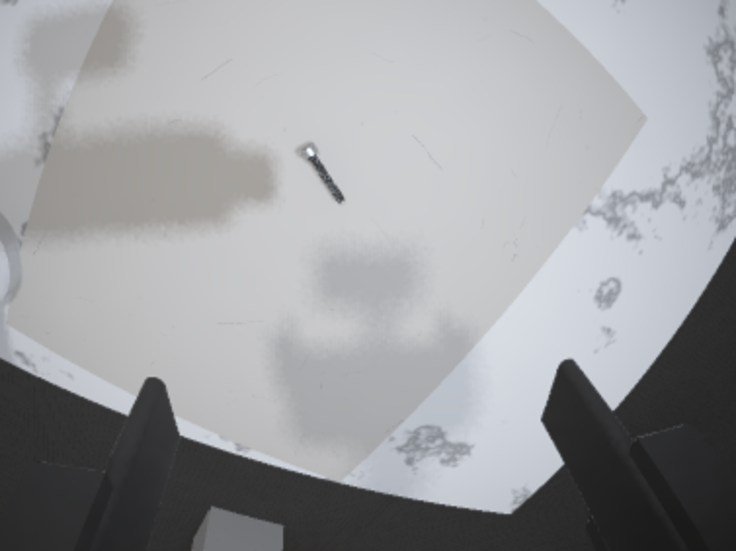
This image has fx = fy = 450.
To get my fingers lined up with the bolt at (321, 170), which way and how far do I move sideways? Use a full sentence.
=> The lateral offset of the bolt at (321, 170) from the gripper fingertips is 7 millimeters to the left.
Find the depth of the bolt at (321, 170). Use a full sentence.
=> The distance between the lens and the bolt at (321, 170) is 266 millimeters.
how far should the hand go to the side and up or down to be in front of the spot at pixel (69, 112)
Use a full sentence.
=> The sideways and vertical offset from the gripper's axis to the spot at pixel (69, 112) is 174 millimeters to the left and 58 millimeters up.
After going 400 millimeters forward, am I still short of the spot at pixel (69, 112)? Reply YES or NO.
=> NO
